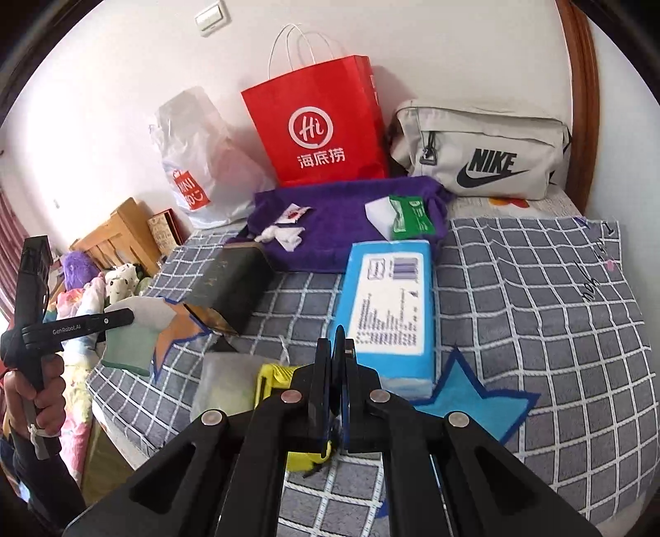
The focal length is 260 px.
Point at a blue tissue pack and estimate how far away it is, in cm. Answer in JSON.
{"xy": [386, 302], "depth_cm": 22.4}
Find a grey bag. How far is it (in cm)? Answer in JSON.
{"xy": [489, 150], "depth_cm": 32.8}
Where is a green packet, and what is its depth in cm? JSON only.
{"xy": [411, 222], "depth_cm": 31.7}
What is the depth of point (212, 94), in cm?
45.8
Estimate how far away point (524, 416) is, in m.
0.16
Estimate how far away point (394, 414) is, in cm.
6.5
